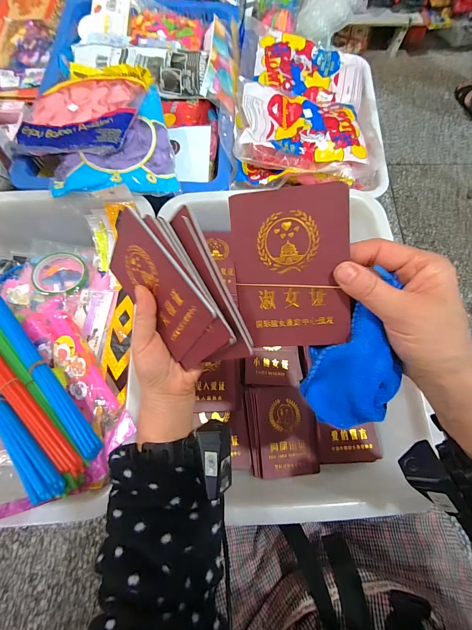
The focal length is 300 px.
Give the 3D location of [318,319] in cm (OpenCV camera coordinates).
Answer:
(6.4, 0.3, 23.1)

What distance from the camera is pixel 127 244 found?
26.8 centimetres

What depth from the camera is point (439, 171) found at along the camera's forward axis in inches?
51.44

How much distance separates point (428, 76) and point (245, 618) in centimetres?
213.1

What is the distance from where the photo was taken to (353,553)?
17.92 inches

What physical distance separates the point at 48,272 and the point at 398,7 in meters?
1.90

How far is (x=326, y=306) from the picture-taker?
0.23 m

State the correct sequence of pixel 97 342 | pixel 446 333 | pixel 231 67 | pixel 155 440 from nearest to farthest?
pixel 446 333, pixel 155 440, pixel 97 342, pixel 231 67

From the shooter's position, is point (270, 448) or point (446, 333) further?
point (270, 448)

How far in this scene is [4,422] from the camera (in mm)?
371

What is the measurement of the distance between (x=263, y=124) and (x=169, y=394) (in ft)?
1.50

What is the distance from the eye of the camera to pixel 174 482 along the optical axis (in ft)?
0.92

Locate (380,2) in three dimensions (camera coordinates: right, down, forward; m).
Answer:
(0.654, -1.412, 1.347)

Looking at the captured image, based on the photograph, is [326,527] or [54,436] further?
[326,527]

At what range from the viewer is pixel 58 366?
1.405 feet

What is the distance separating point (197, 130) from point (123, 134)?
135mm

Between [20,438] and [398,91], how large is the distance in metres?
1.96

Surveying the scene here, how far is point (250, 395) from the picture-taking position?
1.495ft

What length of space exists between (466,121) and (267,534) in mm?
1849

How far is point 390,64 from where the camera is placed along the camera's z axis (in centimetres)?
149.6

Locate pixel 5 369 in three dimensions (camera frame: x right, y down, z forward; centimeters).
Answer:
(-32.4, 7.6, 41.8)

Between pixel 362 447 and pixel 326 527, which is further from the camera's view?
pixel 326 527

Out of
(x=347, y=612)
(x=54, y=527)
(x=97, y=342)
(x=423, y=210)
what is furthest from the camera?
(x=423, y=210)
